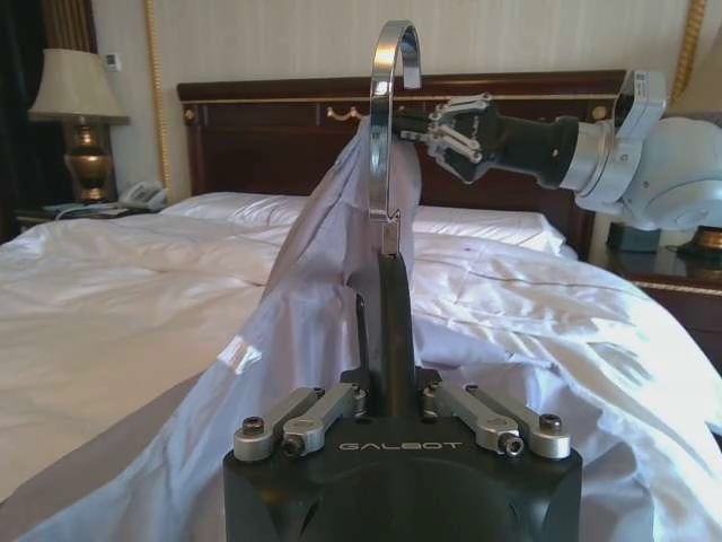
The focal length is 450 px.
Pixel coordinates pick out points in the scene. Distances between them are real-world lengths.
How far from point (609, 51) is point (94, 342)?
73.11 inches

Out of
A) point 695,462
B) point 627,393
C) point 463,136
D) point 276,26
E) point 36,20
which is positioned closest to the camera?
point 463,136

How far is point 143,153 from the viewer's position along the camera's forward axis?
2450mm

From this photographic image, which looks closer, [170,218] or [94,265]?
[94,265]

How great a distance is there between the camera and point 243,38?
2.076 m

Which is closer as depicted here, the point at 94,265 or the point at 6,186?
the point at 94,265

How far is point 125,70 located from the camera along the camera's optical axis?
234.9 cm

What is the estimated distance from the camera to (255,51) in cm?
207.2

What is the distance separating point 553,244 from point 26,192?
3.424m

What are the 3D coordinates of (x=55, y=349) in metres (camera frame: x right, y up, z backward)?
(-0.496, -0.119, -0.711)

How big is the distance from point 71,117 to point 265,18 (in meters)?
1.048

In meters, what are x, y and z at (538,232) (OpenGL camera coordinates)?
(0.571, 0.143, -1.442)

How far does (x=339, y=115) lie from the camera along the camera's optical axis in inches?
77.37

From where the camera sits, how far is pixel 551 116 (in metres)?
1.680

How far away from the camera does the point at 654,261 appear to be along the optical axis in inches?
55.71

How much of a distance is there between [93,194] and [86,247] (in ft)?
3.954

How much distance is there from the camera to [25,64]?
2.946 m

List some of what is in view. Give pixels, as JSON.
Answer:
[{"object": "shirt", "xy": [316, 340]}]
